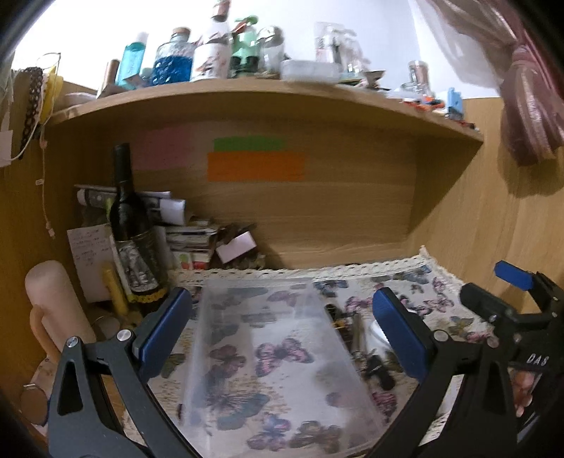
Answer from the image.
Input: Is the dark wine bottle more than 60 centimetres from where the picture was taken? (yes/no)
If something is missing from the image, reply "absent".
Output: No
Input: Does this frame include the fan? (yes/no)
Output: No
